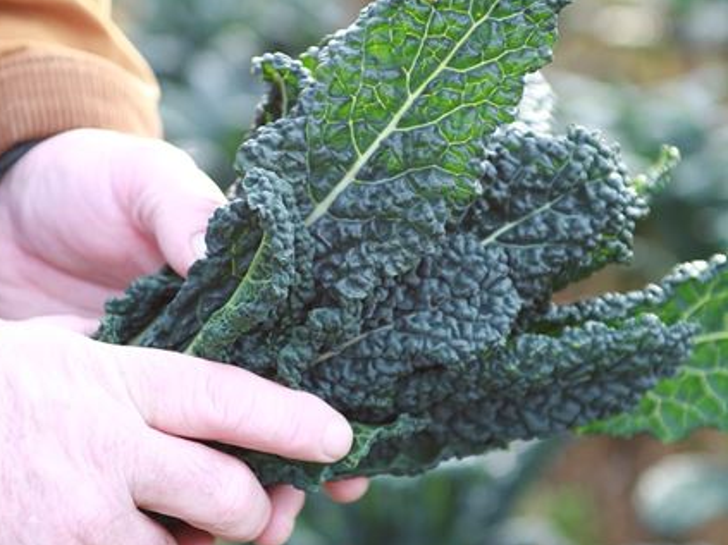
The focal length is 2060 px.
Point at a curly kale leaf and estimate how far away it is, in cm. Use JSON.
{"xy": [508, 398], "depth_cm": 82.9}
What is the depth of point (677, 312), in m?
0.839
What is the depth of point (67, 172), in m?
0.909
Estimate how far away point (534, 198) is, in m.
0.805
